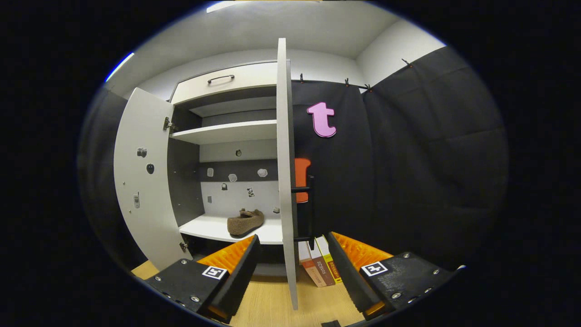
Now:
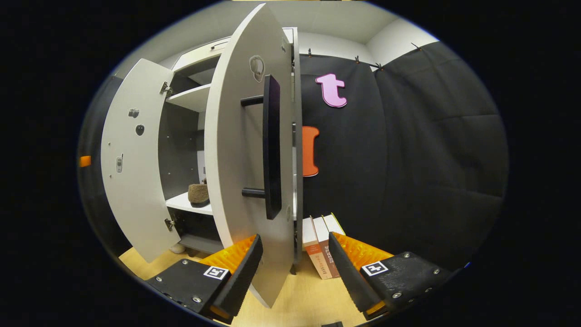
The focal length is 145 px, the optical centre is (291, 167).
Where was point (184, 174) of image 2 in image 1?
[191, 203]
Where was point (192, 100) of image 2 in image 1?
[196, 136]
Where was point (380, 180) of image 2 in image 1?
[368, 201]
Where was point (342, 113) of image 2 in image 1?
[331, 143]
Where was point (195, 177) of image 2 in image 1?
[200, 205]
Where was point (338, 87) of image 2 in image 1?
[328, 116]
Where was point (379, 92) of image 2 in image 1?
[367, 117]
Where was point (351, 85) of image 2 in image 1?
[340, 112]
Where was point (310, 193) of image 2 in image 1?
[302, 217]
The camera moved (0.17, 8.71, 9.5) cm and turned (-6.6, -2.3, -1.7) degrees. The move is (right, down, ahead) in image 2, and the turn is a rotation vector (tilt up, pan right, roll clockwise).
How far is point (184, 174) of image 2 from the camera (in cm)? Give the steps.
In image 1: (191, 203)
Lens distortion: too large to triangulate
Estimated depth: about 53.9 cm
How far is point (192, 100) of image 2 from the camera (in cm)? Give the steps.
In image 1: (196, 136)
Lens distortion: too large to triangulate
Estimated depth: about 43.0 cm
